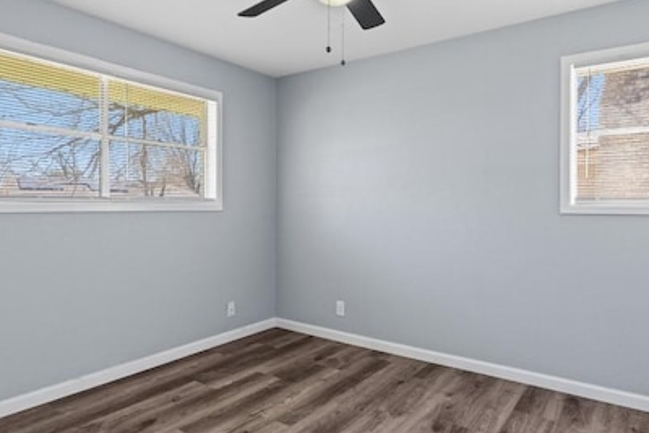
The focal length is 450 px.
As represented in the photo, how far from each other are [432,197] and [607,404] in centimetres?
182

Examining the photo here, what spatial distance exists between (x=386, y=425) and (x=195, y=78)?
3051mm

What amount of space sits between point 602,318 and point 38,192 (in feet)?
12.4

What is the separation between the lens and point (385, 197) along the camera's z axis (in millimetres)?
3996

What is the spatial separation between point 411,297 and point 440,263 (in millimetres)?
400

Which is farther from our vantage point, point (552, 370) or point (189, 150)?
point (189, 150)

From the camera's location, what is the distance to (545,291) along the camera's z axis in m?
3.23

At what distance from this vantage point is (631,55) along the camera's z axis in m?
2.87

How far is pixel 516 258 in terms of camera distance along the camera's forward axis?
11.0ft

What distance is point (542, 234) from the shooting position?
3.23m

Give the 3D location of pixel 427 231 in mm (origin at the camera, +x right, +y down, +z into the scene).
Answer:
(850, 114, 3762)

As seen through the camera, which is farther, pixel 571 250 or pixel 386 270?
pixel 386 270

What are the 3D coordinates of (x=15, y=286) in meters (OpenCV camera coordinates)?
(-1.90, 0.42, 2.81)

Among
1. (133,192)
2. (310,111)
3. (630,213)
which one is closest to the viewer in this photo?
(630,213)

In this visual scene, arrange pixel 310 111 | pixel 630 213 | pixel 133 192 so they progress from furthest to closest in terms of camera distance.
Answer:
pixel 310 111
pixel 133 192
pixel 630 213

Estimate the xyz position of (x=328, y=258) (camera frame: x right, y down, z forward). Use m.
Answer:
(0.04, 0.40, 4.37)

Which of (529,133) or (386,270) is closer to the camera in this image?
(529,133)

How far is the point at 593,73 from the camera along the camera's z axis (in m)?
3.07

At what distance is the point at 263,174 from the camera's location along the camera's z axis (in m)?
4.60

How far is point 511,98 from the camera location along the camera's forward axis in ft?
10.9

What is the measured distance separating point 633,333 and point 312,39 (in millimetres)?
3045

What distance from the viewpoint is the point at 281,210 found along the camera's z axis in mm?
4715

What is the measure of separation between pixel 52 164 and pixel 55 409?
156cm
